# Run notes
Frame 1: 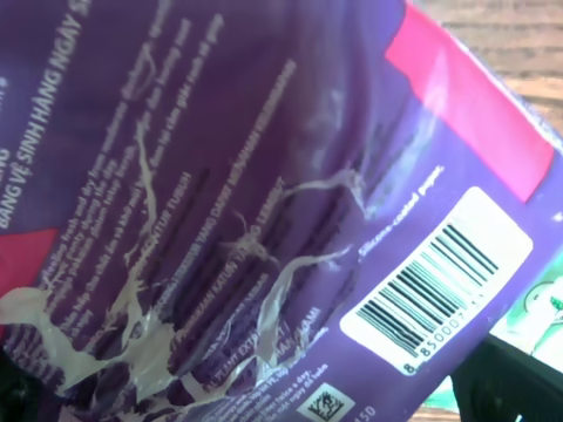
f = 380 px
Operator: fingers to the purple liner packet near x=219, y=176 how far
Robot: 5cm
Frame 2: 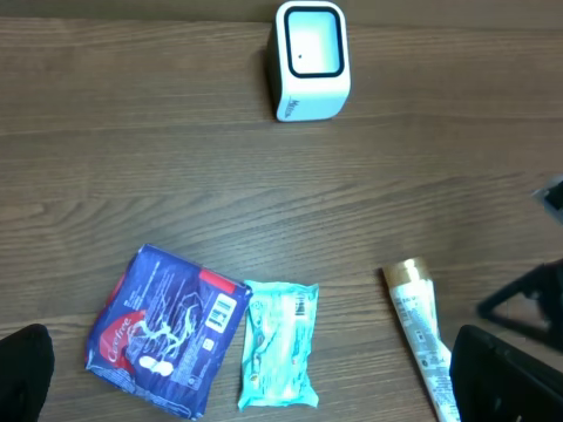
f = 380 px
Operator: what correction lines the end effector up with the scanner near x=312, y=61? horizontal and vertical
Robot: right by 8cm / up by 3cm
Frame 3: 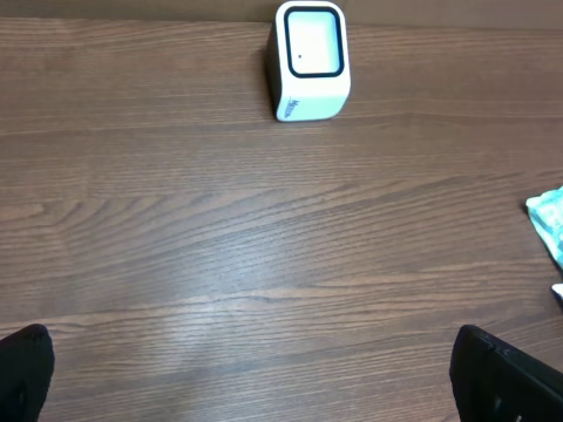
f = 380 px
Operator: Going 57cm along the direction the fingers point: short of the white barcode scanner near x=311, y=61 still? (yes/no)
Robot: no
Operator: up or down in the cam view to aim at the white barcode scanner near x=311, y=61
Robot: up
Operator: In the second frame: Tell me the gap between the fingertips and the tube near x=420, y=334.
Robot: 39cm
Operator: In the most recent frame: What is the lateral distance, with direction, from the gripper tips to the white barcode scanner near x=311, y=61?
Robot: right by 8cm
